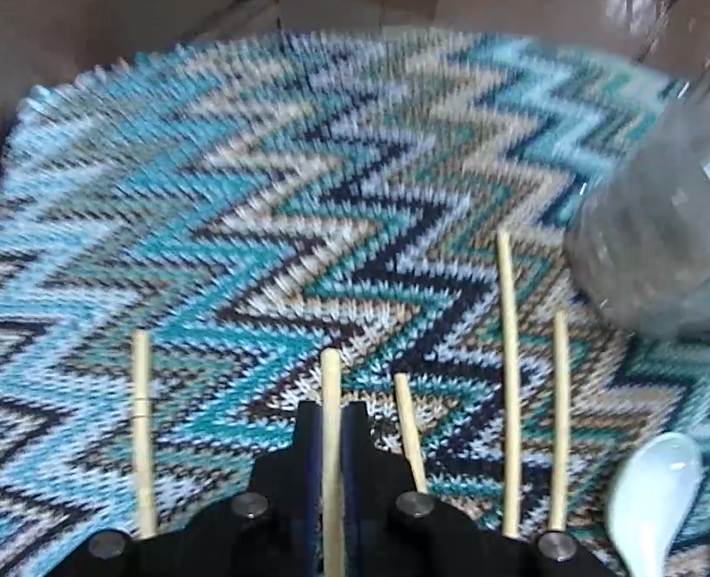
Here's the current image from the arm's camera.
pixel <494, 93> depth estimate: 24 cm.
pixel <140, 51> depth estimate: 28 cm.
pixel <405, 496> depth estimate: 8 cm.
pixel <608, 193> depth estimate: 17 cm.
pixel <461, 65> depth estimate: 25 cm.
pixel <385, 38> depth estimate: 25 cm.
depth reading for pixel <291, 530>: 7 cm.
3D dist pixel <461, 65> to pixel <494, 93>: 3 cm.
